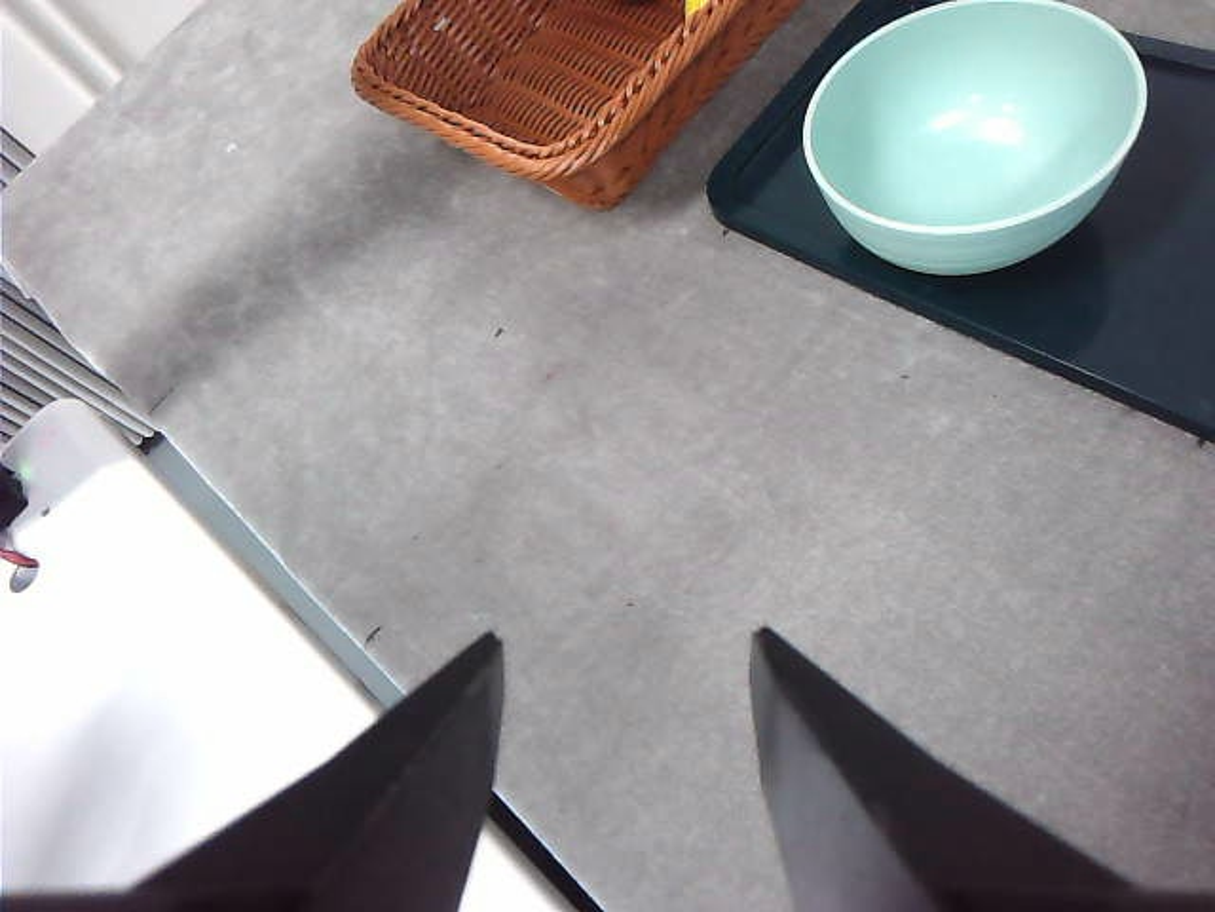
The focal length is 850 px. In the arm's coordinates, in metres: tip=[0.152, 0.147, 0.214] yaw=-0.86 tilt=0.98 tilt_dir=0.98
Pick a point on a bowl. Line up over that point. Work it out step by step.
Bowl: at (978, 130)
Going straight down, the gripper lands at: (838, 844)
Gap right in the picture ~ 0.098 m
Gap up in the picture ~ 0.280 m
Picture right, in the arm's axes = (cos(yaw), sin(yaw)) = (cos(-0.86), sin(-0.86)) = (0.652, -0.758)
Picture up, in the arm's axes = (-sin(yaw), cos(yaw)) = (0.758, 0.652)
Move = gap right * picture right + gap up * picture up = 0.098 * (0.652, -0.758) + 0.280 * (0.758, 0.652) = (0.276, 0.108) m
Goal = tip + move = (0.152, 0.147) + (0.276, 0.108) = (0.428, 0.255) m
Distance to move = sqrt(0.276**2 + 0.108**2) = 0.296 m
Lined up before moving (within 0.02 m)? 0.296 >= 0.02, so no
